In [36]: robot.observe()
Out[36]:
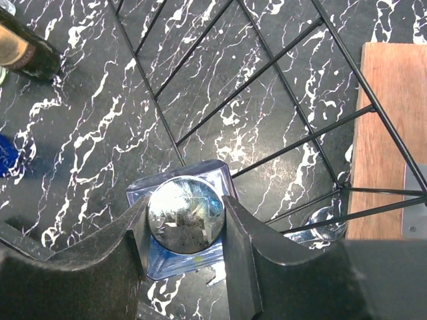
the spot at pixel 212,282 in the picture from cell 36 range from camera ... 43.2 cm.
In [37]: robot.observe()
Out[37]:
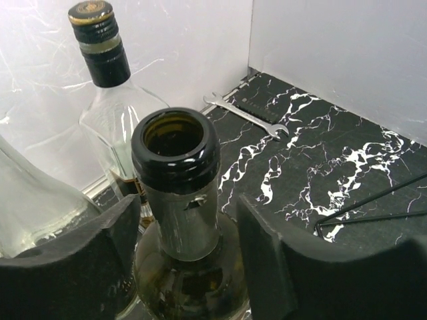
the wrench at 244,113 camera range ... 51.9 cm.
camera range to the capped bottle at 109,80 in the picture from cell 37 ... 20.6 cm.
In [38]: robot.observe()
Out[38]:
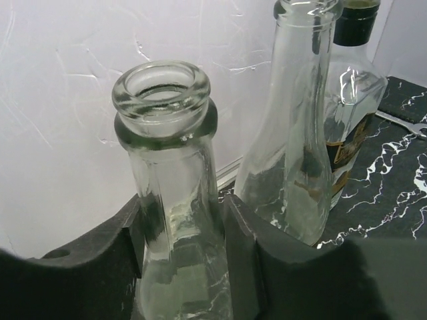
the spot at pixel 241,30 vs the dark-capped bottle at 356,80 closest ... The dark-capped bottle at 356,80.
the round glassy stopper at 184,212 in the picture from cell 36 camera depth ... 12.0 cm.
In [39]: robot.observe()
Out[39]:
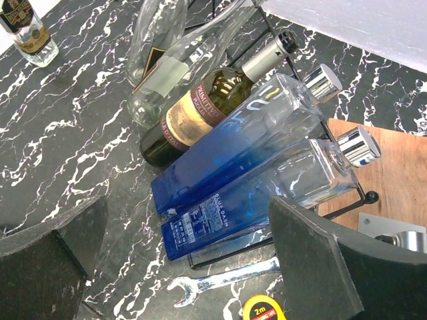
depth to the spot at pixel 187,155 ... 41.0 cm.
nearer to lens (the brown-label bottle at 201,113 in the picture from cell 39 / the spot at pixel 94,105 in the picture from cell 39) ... The brown-label bottle at 201,113 in the picture from cell 39.
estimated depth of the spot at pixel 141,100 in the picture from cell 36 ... 47.1 cm.
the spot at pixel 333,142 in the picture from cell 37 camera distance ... 47.9 cm.
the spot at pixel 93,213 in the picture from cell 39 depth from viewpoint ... 12.5 cm.
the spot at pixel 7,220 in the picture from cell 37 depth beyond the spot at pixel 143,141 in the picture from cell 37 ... 7.5 cm.
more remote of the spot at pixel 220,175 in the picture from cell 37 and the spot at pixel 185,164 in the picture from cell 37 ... The spot at pixel 220,175 in the picture from cell 37.
